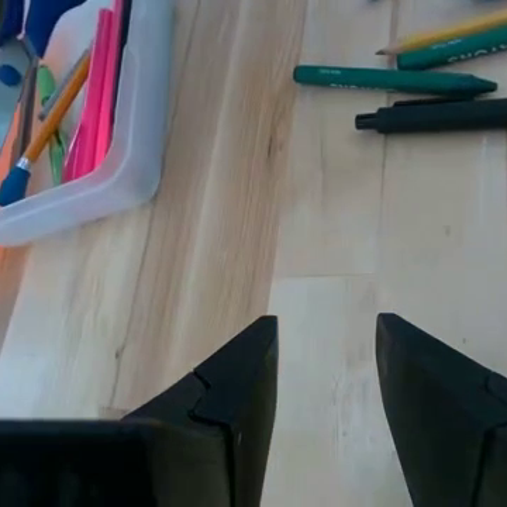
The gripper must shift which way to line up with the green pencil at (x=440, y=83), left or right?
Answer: Hmm, right.
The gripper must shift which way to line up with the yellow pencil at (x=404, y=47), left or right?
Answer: Hmm, right.
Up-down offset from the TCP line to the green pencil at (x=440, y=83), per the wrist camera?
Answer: About 0.059 metres up.
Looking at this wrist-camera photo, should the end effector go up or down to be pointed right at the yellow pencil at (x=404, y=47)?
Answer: It has to go up to point at the yellow pencil at (x=404, y=47).
